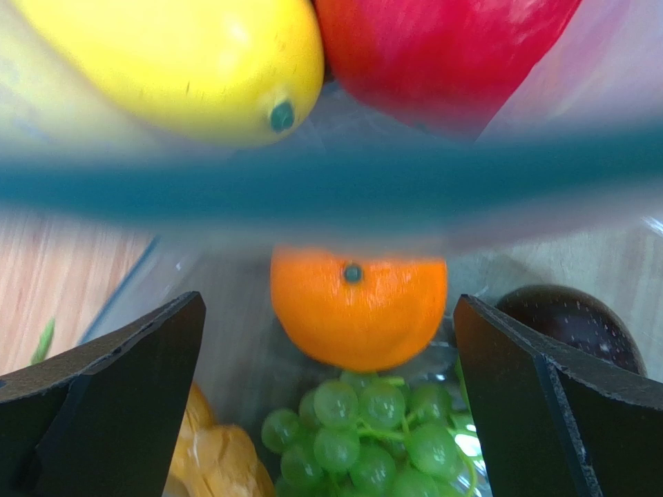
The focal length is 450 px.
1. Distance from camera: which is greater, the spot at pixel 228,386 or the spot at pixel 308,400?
spot at pixel 228,386
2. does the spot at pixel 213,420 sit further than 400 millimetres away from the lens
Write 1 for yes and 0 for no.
0
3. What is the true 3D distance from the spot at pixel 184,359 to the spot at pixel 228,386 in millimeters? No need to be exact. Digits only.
107
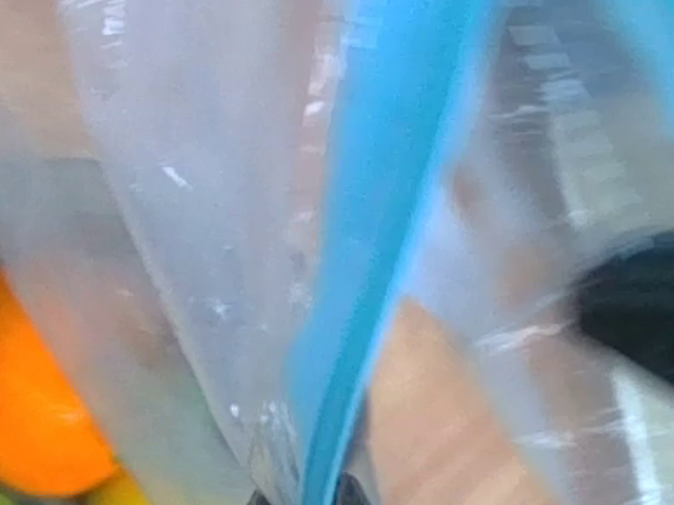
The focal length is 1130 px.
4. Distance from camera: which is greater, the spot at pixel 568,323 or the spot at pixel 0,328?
spot at pixel 0,328
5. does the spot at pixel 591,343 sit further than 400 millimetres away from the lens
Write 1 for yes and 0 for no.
0
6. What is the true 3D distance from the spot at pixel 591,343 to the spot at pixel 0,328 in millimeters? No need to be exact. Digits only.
212
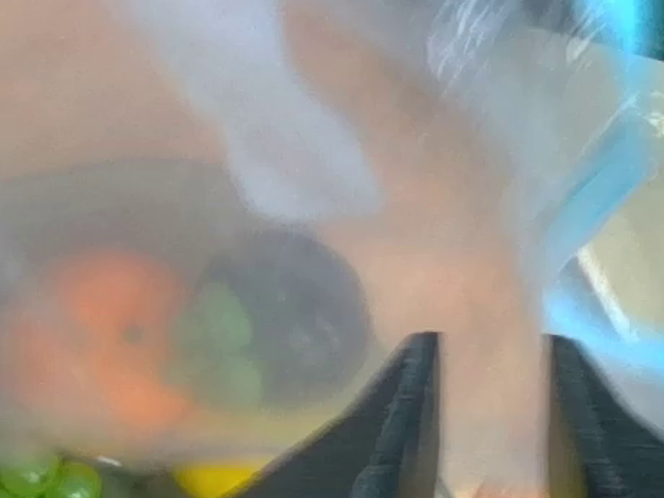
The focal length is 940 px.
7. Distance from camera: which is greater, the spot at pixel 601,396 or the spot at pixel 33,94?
spot at pixel 33,94
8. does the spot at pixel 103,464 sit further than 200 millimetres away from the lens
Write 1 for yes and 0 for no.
1
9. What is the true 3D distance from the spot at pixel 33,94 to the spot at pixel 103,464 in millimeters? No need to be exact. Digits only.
166
